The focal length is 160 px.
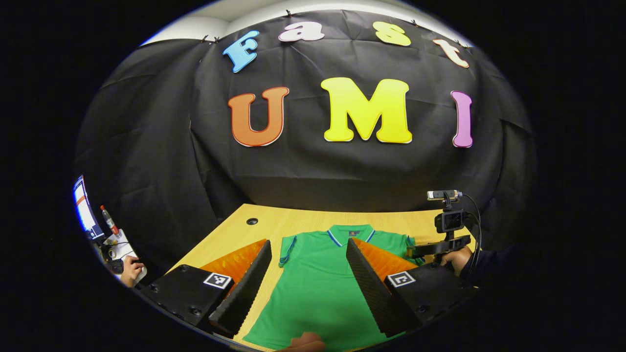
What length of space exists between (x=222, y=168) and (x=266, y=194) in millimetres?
269

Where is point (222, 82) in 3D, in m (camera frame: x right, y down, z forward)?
(-0.455, -0.560, 0.556)

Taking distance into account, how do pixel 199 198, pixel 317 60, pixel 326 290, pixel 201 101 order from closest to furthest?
pixel 326 290 < pixel 317 60 < pixel 201 101 < pixel 199 198

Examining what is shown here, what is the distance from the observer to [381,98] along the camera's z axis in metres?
0.47

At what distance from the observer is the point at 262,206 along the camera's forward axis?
0.72 meters

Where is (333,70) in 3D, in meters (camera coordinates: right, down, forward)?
(0.087, -0.493, 0.475)

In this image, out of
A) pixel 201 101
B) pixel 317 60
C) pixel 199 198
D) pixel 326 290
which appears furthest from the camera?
pixel 199 198

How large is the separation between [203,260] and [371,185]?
0.70m

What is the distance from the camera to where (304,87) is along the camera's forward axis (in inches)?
20.95

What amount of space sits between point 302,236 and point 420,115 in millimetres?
691

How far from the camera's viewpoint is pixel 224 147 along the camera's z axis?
0.65 meters

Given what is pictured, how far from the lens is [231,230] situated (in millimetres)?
530

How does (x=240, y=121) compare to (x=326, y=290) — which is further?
(x=240, y=121)

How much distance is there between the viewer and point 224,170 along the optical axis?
68.3cm

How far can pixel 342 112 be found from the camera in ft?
1.72

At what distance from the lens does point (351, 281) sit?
30.8 cm

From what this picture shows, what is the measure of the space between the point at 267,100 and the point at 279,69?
18.3cm

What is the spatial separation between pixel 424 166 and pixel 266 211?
2.355 feet

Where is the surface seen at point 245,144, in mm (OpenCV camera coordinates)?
(-297, -178, 645)

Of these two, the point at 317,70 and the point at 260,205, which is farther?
the point at 260,205

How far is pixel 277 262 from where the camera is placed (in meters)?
0.39

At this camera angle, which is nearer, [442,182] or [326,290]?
[326,290]

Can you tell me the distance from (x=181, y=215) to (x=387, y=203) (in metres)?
1.00
